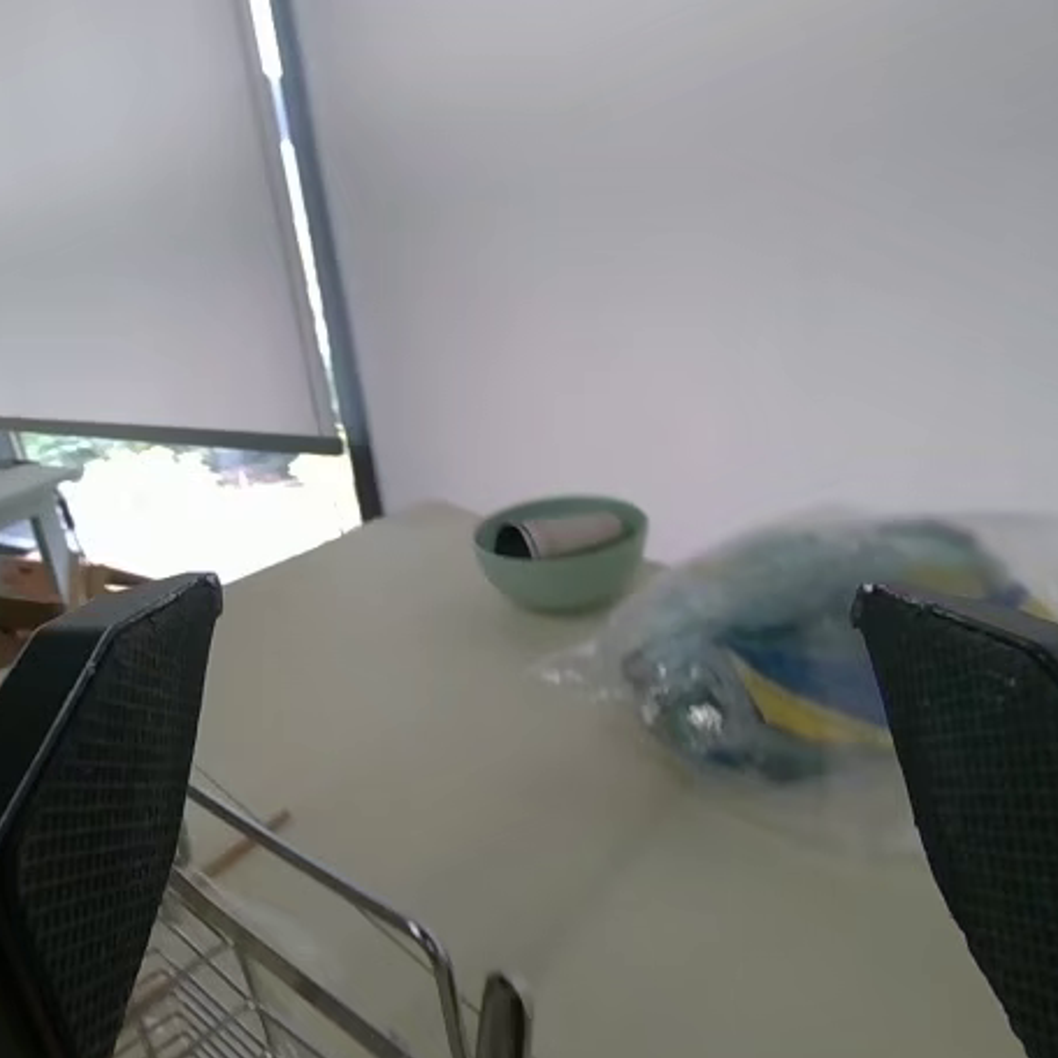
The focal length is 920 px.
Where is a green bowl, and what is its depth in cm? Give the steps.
Location: (511, 574)
Edge pixels: (476, 554), (641, 554)
Span in pixels = 641 - 476 = 165 px
Actual span: about 13.0 cm
Distance from the camera = focal length * actual span / span in pixels = 920 * 13.0 / 165 = 72.5 cm
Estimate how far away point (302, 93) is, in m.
1.062
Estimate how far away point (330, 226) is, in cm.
111.2
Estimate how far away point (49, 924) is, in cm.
6.4
